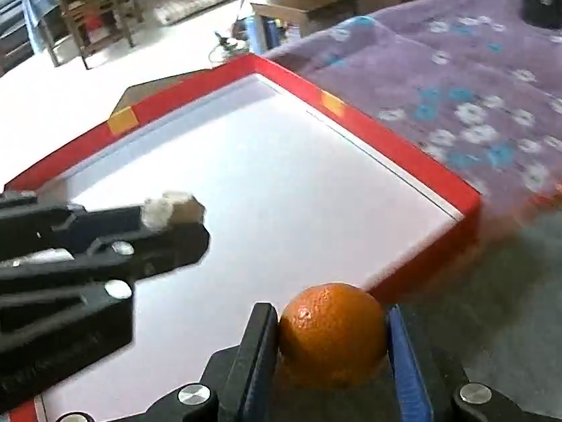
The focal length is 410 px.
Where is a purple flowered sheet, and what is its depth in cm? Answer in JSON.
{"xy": [519, 107], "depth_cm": 30.0}
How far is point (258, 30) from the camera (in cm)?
154.0
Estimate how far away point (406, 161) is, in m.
0.246
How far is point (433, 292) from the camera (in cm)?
19.5
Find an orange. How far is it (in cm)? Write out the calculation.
Position in the image: (330, 329)
Edges: (332, 283), (332, 387)
Apparent size = 387 - 283 = 104 px
Real size ≈ 3.0 cm
Distance from the camera = focal length · real size / apparent size = 410 · 3.0 / 104 = 11.8 cm
